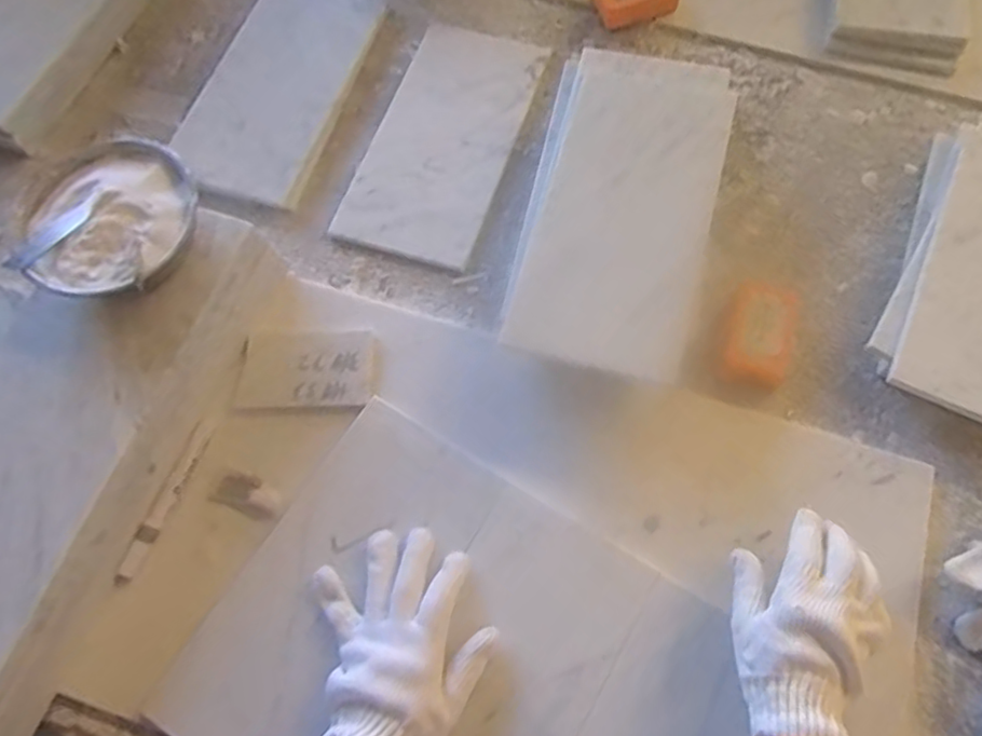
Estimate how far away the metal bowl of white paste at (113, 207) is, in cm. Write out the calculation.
Edge pixels: (22, 221), (195, 221)
Physical size ≈ 14.7 cm
Size in the image = 195 - 22 = 173 px
Focal length ≈ 650 px
Distance = focal length · physical size / size in the image = 650 · 14.7 / 173 = 55.2 cm
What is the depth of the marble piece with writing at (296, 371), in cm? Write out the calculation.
Edge pixels: (239, 376), (376, 372)
Physical size ≈ 13.0 cm
Size in the image = √((376 - 239)² + (376 - 372)²) = 137 px
Distance = focal length · physical size / size in the image = 650 · 13.0 / 137 = 61.7 cm
